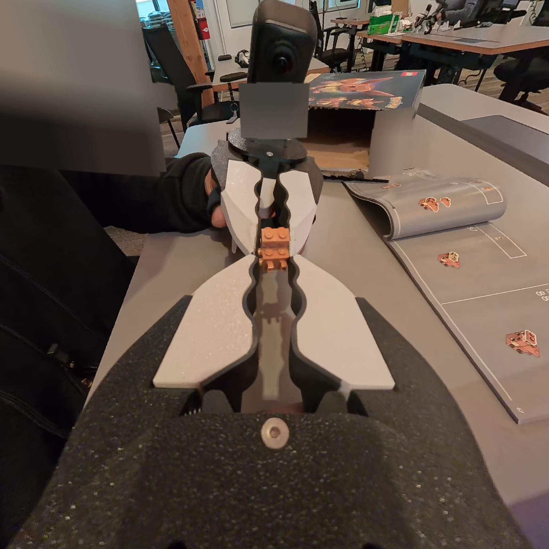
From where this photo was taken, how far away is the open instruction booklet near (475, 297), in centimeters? 21.8 centimeters.
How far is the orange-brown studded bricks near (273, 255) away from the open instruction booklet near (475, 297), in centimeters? 21.1 centimeters.
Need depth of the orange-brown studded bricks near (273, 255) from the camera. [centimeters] 13.6 centimeters.
